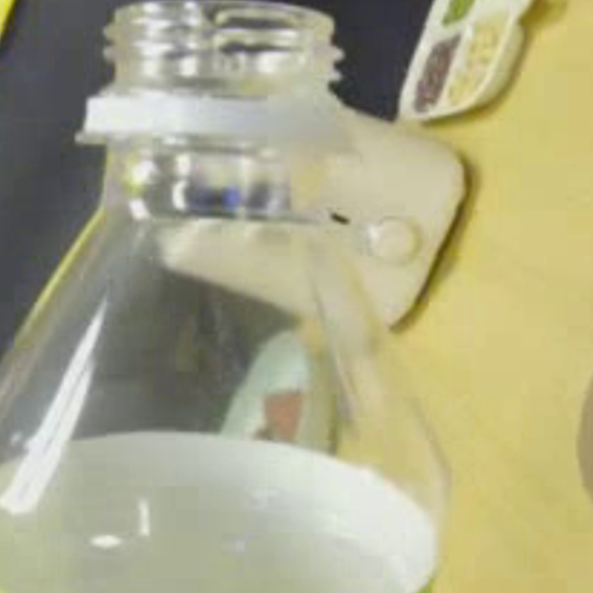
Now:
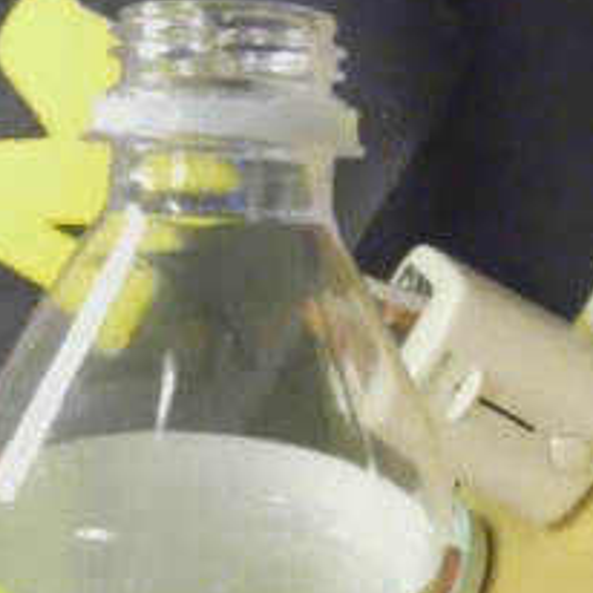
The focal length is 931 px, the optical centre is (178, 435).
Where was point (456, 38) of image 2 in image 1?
out of view
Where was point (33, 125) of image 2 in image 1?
out of view
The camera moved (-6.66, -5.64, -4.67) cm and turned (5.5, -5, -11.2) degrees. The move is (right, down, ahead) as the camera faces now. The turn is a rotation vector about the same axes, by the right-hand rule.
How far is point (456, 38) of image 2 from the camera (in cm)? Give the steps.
Same point in image 1: out of view, so can't triangulate
Estimated depth ≈ 78.7 cm
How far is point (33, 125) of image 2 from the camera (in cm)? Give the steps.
Same point in image 1: out of view, so can't triangulate
Estimated depth ≈ 86.7 cm
